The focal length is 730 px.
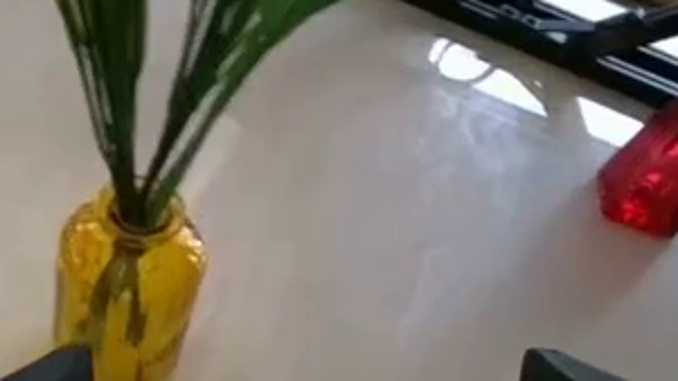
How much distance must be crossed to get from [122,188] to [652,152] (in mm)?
393

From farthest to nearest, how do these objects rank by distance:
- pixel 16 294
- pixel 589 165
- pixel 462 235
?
pixel 589 165
pixel 462 235
pixel 16 294

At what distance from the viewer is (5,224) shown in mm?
375

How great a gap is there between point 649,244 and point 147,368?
382 mm

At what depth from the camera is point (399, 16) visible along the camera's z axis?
69.0 cm

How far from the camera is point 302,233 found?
44.7cm

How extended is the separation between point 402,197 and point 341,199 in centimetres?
4.5

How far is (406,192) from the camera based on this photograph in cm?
50.7

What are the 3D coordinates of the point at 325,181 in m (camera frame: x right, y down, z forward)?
(-0.010, -0.005, 0.488)

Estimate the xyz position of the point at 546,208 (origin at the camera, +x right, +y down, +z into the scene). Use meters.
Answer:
(0.143, 0.014, 0.544)

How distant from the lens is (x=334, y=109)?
0.552 metres

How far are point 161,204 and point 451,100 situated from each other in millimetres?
378

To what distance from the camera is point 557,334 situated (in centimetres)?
45.4

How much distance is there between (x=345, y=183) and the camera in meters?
0.495

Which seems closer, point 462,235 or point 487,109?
point 462,235

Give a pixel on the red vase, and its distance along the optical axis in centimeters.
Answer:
[665,172], 52.8 centimeters

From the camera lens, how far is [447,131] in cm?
57.5

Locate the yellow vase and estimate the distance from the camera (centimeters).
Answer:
(131, 296), 28.8 centimeters

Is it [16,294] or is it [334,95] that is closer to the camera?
[16,294]
